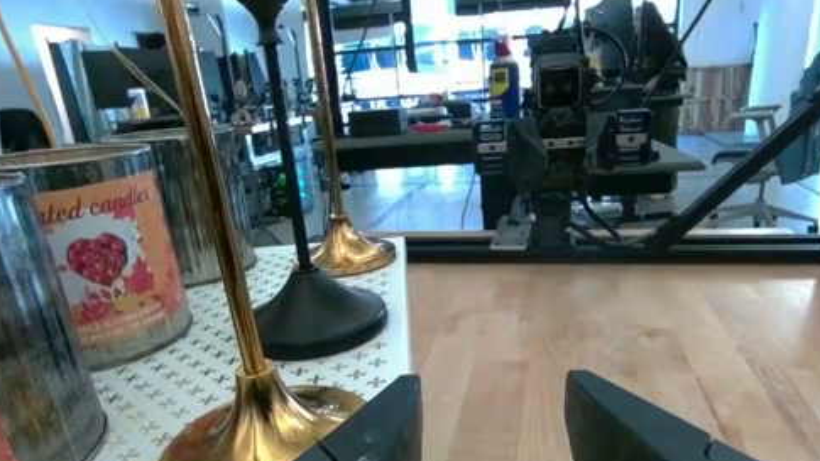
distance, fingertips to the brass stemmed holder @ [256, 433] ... 0.074 m
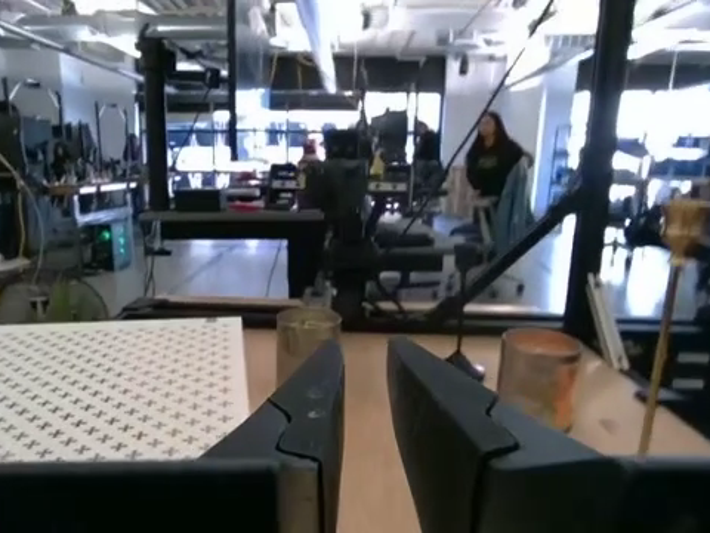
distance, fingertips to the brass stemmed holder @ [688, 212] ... 0.336 m
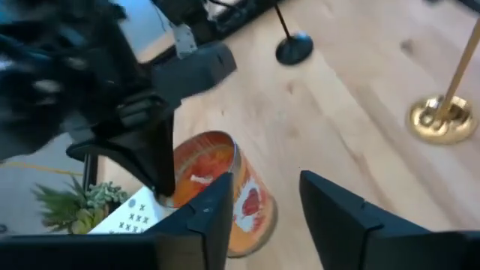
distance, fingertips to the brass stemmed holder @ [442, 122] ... 0.287 m
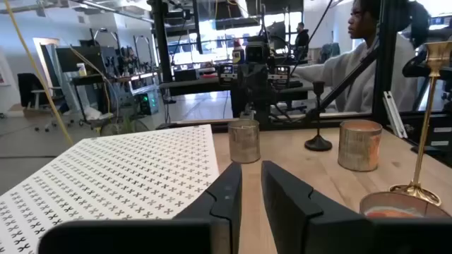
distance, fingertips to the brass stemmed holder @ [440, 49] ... 0.345 m
